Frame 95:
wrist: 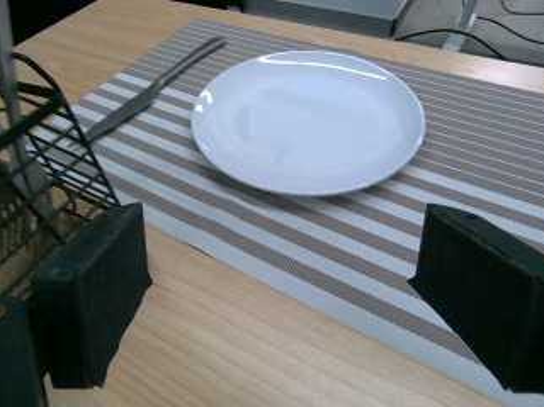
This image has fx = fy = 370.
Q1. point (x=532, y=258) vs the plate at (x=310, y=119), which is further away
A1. The plate at (x=310, y=119)

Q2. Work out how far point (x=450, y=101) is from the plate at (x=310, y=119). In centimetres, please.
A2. 13.8 centimetres

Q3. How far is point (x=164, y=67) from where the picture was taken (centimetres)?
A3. 41.7 centimetres

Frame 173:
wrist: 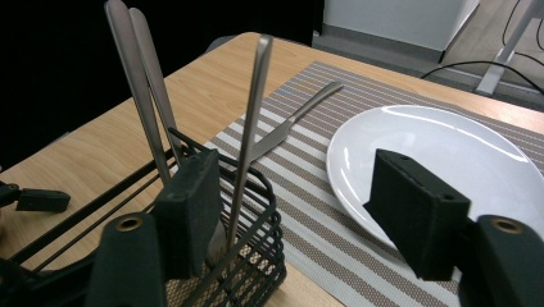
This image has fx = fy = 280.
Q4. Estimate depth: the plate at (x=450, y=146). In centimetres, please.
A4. 31.2 centimetres

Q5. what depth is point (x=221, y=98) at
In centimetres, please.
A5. 41.7 centimetres

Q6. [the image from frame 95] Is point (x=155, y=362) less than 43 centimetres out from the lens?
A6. Yes

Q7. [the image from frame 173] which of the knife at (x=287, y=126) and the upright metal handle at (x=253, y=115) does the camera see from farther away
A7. The knife

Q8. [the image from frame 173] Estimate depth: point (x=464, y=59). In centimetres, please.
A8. 156.9 centimetres

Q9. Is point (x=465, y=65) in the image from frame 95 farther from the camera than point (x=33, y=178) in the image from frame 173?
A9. Yes

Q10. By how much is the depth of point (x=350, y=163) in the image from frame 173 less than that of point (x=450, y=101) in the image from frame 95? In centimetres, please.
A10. 6.0 centimetres

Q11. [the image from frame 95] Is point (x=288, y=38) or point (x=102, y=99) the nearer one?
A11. Point (x=102, y=99)

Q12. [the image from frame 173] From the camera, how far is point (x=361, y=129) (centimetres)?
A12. 33.0 centimetres

